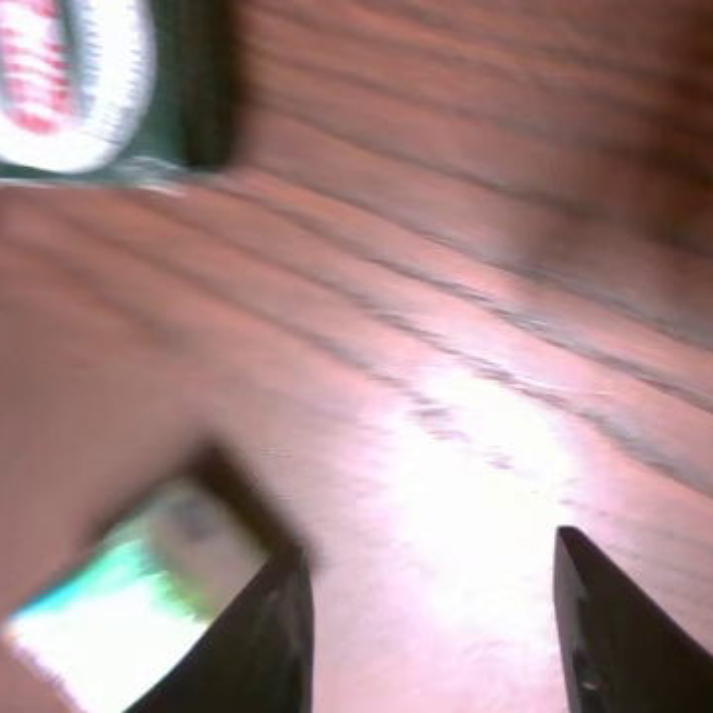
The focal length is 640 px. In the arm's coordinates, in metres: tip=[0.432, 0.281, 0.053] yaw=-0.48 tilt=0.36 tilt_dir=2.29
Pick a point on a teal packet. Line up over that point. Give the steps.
Teal packet: at (78, 88)
Where the gripper would land: (501, 430)
Error right in the image ≈ -0.080 m
Error up in the image ≈ 0.074 m
Image right, in the arm's axes = (cos(yaw), sin(yaw)) = (cos(-0.48), sin(-0.48)) = (0.887, -0.462)
Image up, in the arm's axes = (-sin(yaw), cos(yaw)) = (0.462, 0.887)
Move = error right · image right + error up · image up = -0.080 · (0.887, -0.462) + 0.074 · (0.462, 0.887) = (-0.037, 0.103) m
Target = tip + move = (0.432, 0.281) + (-0.037, 0.103) = (0.395, 0.384) m
Distance to move = √((-0.037)² + 0.103²) = 0.109 m
Lined up already (within 0.02 m)? 0.109 ≥ 0.02, so no
